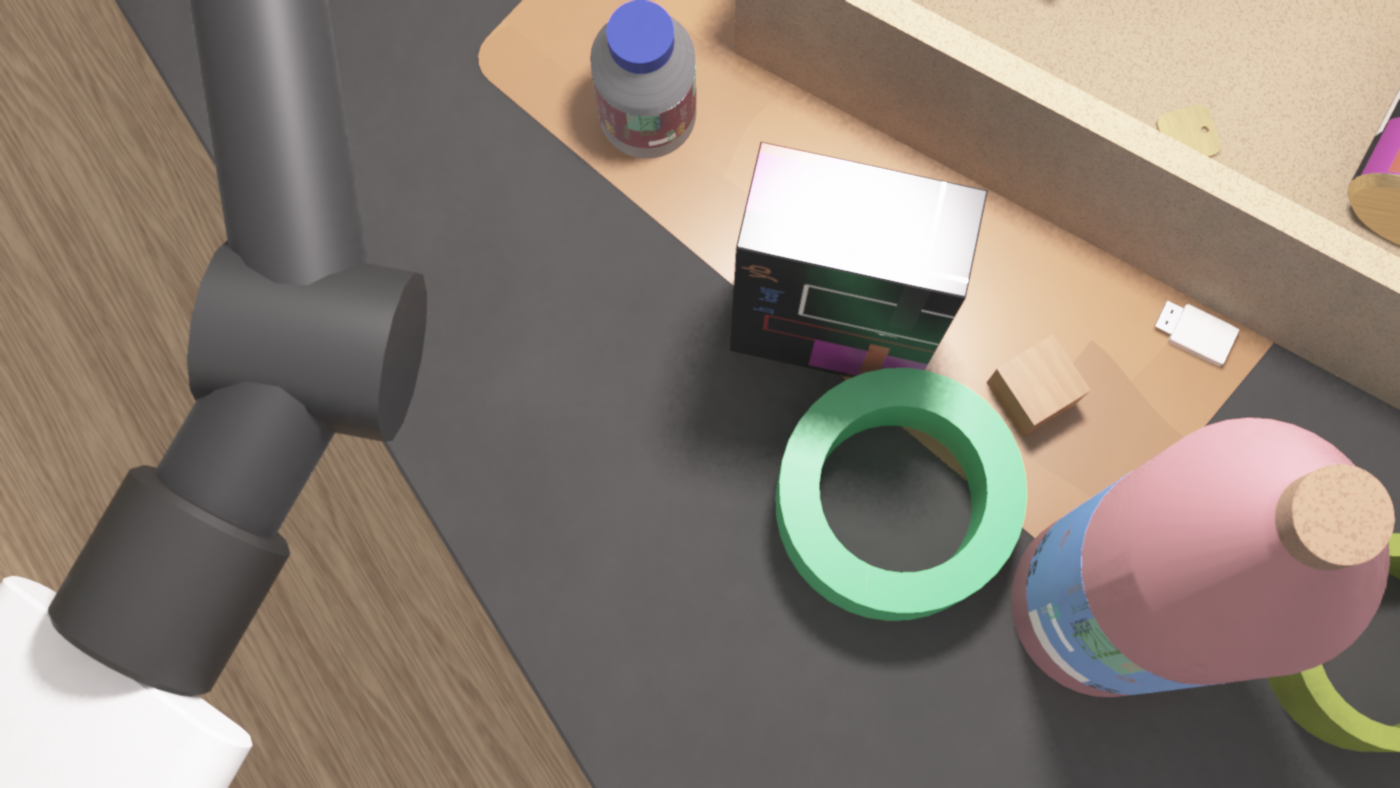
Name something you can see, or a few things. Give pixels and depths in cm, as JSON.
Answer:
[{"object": "box", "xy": [849, 263], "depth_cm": 66.2}]

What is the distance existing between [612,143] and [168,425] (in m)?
0.901

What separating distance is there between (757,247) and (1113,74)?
29.0cm

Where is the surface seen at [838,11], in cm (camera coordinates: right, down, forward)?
(6.1, -16.9, 75.8)

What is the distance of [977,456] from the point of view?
782mm

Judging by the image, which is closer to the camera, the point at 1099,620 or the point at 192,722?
the point at 192,722

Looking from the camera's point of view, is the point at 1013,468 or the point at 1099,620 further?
the point at 1013,468

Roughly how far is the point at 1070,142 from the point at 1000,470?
14.9 centimetres

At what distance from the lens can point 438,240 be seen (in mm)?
849

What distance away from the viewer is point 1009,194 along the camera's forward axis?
844 millimetres

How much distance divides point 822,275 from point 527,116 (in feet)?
0.818

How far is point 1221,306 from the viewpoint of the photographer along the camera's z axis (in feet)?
2.724

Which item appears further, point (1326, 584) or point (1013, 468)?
point (1013, 468)

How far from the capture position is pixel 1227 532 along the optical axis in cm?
54.4

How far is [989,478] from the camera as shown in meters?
0.775

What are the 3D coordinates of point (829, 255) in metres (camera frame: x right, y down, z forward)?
(0.050, -0.053, 0.663)

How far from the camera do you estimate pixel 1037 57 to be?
863 millimetres

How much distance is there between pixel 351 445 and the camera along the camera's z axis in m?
1.613
